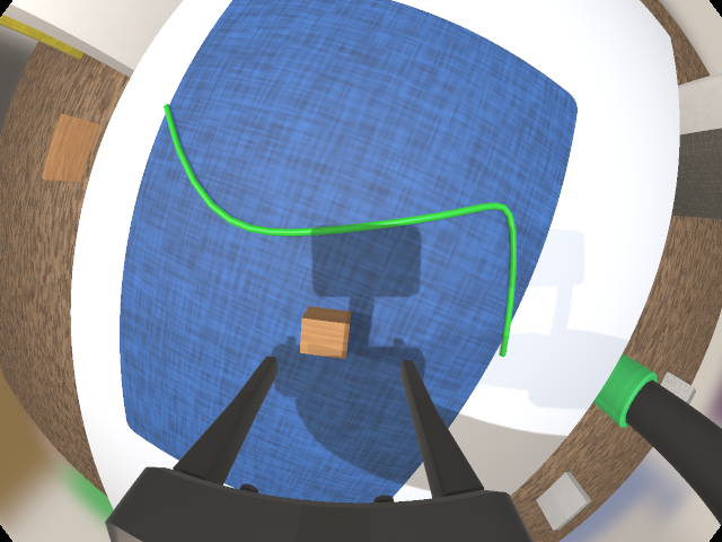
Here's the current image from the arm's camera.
A string stretched from the block at (325, 332) to point (232, 111) would measure 17.8 cm.
For point (348, 31) versus point (618, 236), the deeper object is point (618, 236).
In camera coordinates, the block at (325, 332) has a depth of 17.2 cm.
The z-distance from the camera to point (194, 113) is 16.8 cm.
